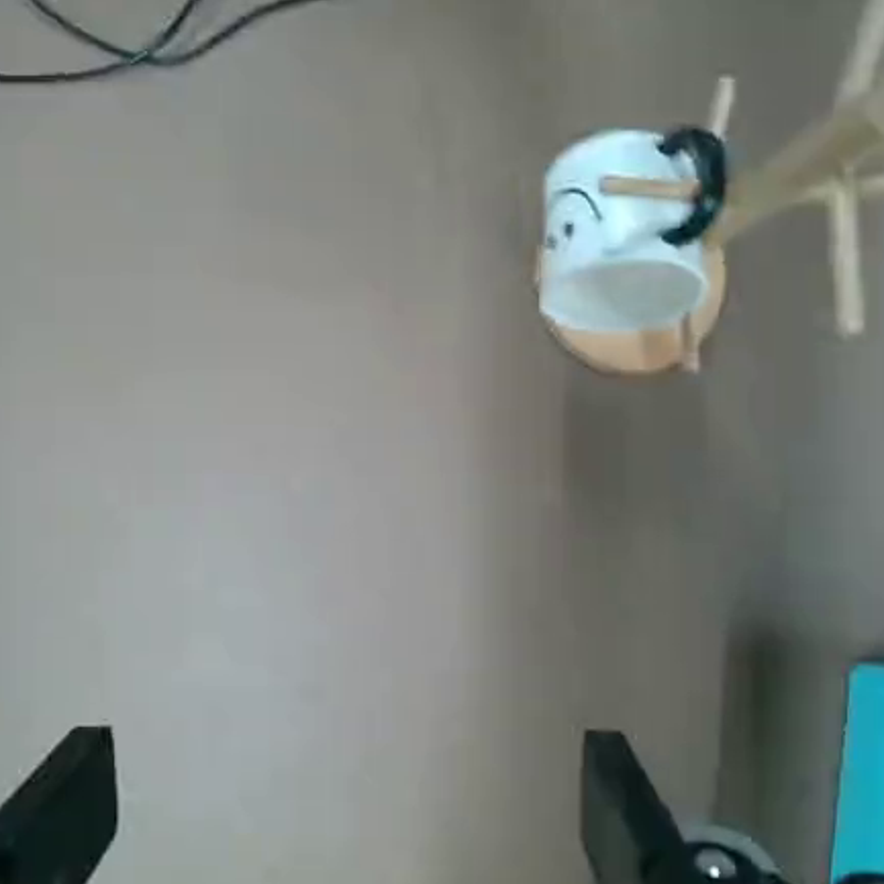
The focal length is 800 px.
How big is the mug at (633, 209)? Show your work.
Real span ≈ 12.1 cm
Edges: (627, 332), (638, 132)
Span in pixels = √((638 − 627)² + (332 − 132)²) = 200 px
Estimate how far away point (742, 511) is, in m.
0.655
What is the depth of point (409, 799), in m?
0.664
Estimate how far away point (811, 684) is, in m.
0.665
